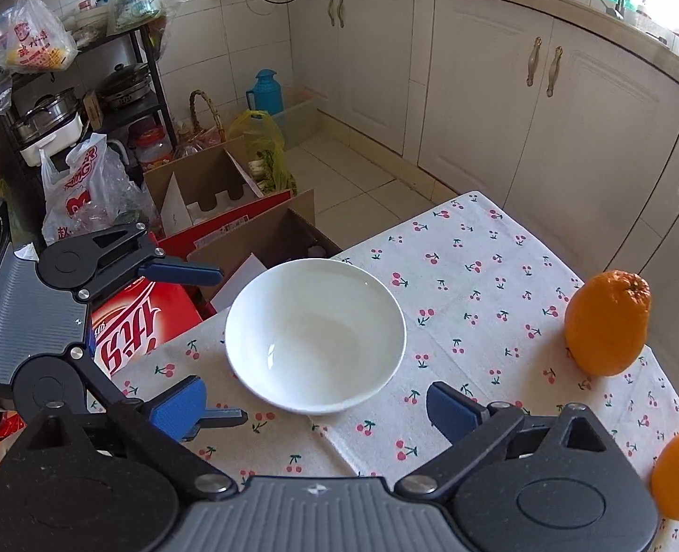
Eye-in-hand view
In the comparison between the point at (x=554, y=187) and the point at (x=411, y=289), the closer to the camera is the point at (x=411, y=289).
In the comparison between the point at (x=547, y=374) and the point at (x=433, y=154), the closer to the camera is the point at (x=547, y=374).
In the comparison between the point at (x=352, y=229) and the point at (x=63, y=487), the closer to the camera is the point at (x=63, y=487).
